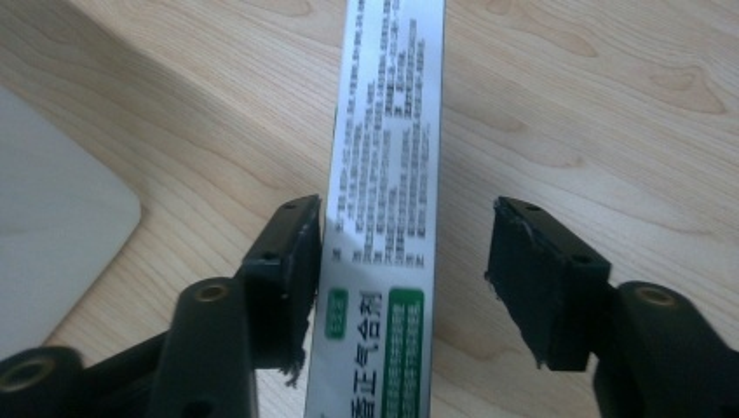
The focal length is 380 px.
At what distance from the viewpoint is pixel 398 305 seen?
3.40 inches

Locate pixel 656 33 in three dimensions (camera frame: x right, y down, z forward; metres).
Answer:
(0.152, -0.093, 0.199)

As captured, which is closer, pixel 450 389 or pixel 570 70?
pixel 450 389

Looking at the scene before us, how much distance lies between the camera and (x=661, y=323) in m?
0.060

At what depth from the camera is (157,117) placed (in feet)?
0.667

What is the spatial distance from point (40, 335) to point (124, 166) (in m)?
0.087

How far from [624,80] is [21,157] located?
0.260m

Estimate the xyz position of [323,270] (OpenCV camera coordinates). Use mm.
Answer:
(-11, 14, 88)

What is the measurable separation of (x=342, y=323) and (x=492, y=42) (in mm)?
179

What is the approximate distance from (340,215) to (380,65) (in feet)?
0.135

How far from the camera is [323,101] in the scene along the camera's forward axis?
0.200 metres

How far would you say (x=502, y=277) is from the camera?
3.82 inches

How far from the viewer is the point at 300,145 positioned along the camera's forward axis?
0.196m

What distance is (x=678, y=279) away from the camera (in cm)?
17.3

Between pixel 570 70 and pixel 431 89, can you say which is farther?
pixel 570 70

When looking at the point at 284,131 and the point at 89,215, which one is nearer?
the point at 89,215

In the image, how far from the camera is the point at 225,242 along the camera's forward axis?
18.7 cm
